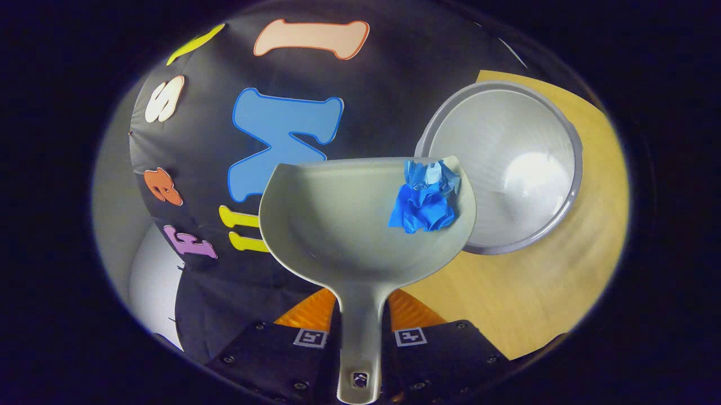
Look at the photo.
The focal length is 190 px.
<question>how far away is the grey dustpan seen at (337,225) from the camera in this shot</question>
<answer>0.187 meters</answer>
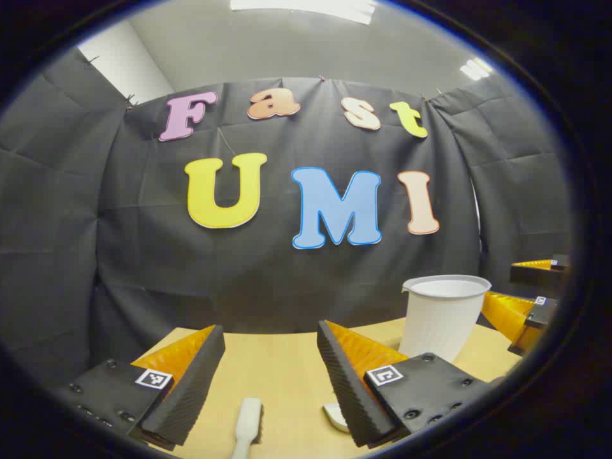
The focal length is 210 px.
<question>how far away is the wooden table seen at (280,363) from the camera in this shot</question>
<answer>0.464 meters</answer>
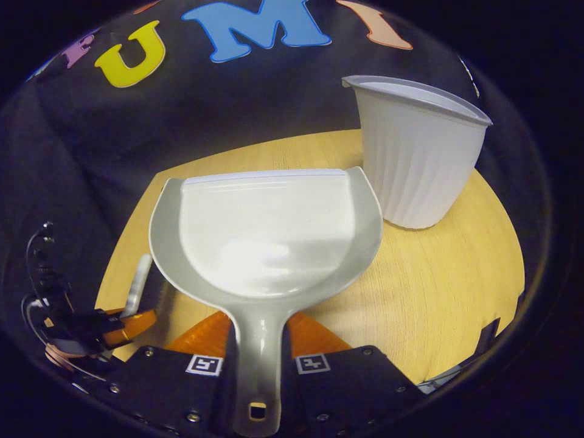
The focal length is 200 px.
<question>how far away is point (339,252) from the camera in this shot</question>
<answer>0.161 meters</answer>
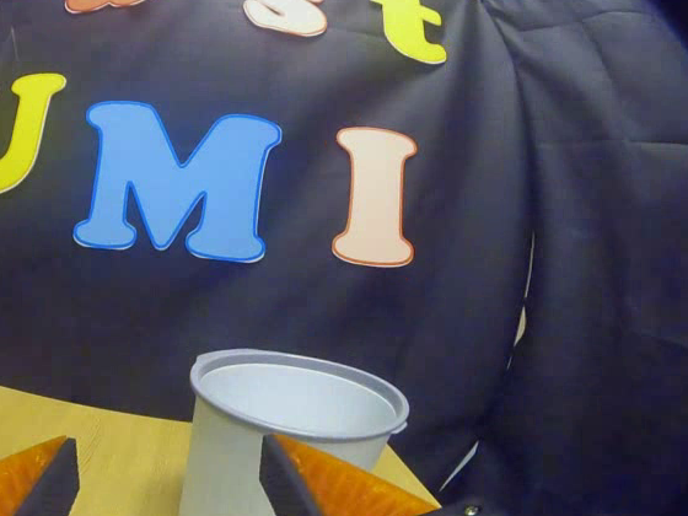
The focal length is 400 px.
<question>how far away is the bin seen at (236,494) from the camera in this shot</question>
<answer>0.256 meters</answer>
